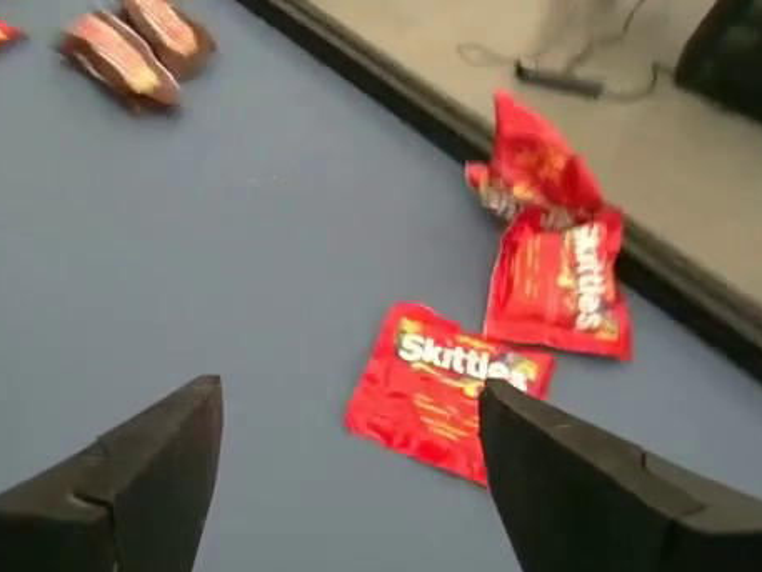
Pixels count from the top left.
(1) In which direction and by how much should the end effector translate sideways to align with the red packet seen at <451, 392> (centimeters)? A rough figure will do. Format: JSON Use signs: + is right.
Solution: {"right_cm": 5}
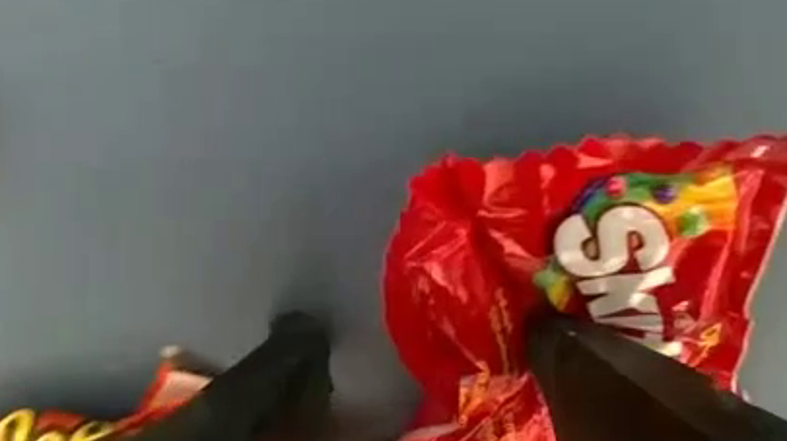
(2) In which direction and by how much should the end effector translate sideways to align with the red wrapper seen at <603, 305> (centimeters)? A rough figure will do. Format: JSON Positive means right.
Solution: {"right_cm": 2}
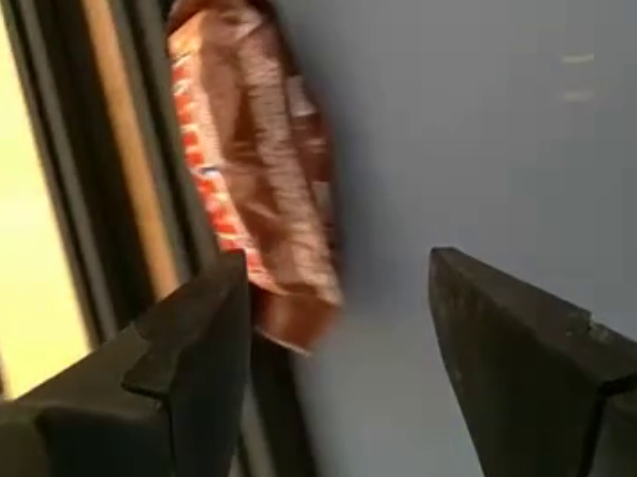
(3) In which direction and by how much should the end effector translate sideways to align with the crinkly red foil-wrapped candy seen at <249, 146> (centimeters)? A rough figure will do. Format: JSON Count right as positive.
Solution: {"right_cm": -2}
